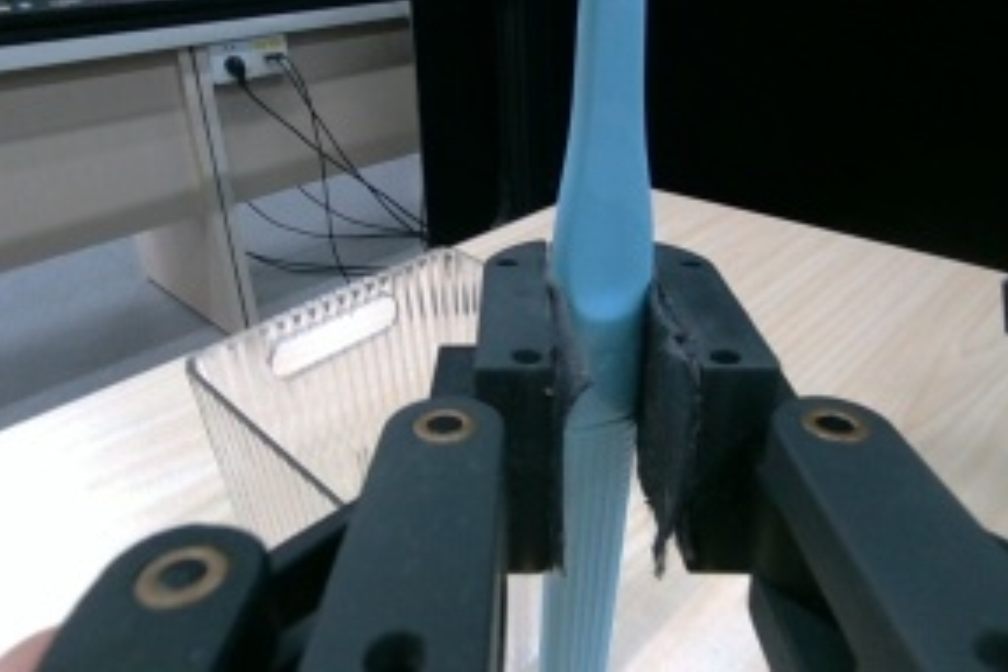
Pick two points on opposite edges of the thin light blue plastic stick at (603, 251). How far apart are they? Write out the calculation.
Actual size ≈ 1.2 cm
Edge pixels: (551, 250), (652, 253)
Size in the image = √((652 - 551)² + (253 - 250)²) = 101 px
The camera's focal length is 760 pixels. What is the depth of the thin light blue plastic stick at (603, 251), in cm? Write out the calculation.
Depth = focal length × actual size / size in the image = 760 × 1.2 / 101 = 9.0 cm
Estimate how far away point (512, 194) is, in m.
1.56
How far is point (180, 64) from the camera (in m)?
1.44
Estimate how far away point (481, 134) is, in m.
1.54
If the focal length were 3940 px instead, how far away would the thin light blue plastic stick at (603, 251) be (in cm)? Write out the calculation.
Depth = focal length × actual size / size in the image = 3940 × 1.2 / 101 = 46.8 cm
